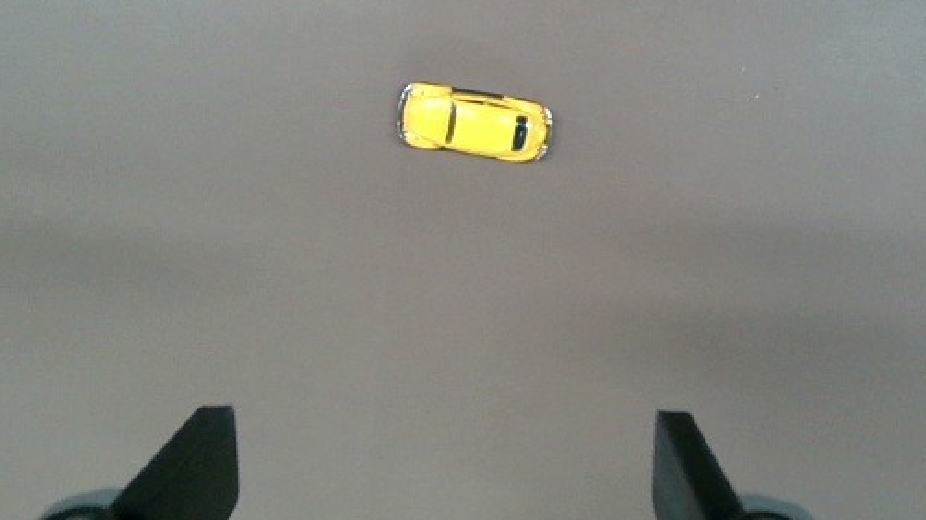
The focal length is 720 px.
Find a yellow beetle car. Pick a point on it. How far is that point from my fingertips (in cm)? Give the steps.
Where the fingertips would meet: at (452, 426), depth: about 16.4 cm
Yellow beetle car: at (439, 117), depth: about 50.9 cm
Forward = object depth - fingertip depth = 50.9 - 16.4 = 34.5 cm
Right of the fingertips: about -3.1 cm
Down from the fingertips: about -9.5 cm
Total distance = sqrt(forward^2 + right^2 + down^2) = sqrt(34.5^2 + (-3.1)^2 + (-9.5)^2) = 35.9 cm
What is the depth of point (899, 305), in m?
0.553
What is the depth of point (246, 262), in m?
0.559
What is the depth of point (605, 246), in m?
0.552
